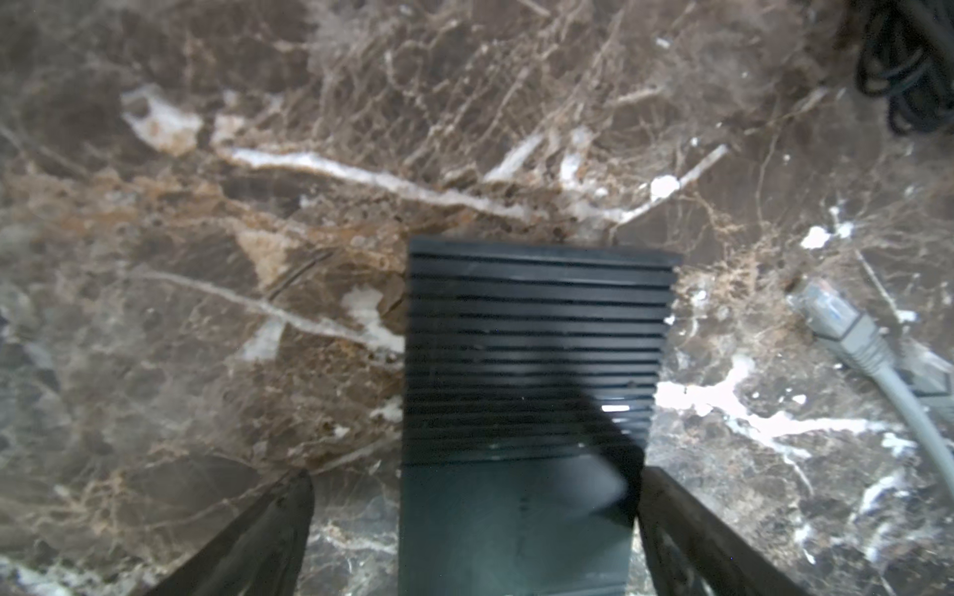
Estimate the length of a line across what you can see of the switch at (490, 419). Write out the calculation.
Real size ≈ 6.4 cm
Opposite edges: (403, 416), (650, 425)
Apparent size = sqrt((650 - 403)^2 + (425 - 416)^2) = 247 px
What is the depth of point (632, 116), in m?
0.10
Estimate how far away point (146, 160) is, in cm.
8.3
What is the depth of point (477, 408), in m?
0.08
